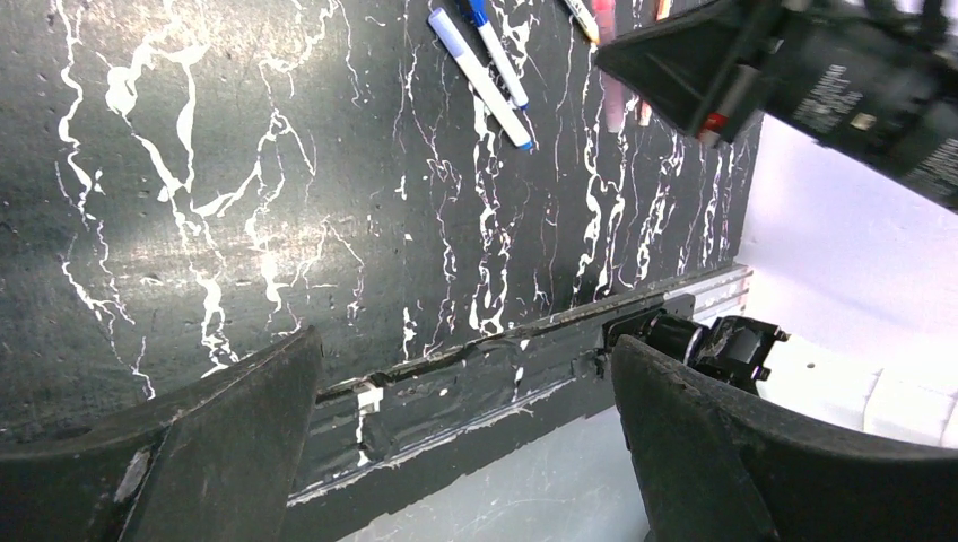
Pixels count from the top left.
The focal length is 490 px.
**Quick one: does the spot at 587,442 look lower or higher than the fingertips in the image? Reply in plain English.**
The spot at 587,442 is lower in the image.

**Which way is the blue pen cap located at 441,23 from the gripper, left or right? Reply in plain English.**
Relative to my fingers, the blue pen cap located at 441,23 is on my left.

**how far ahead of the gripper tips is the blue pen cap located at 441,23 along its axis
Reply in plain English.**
The gripper's remaining advance to be level with the blue pen cap located at 441,23 is 24.4 cm.

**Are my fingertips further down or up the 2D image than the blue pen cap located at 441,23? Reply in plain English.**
In the 2D image, the fingertips appear further down.

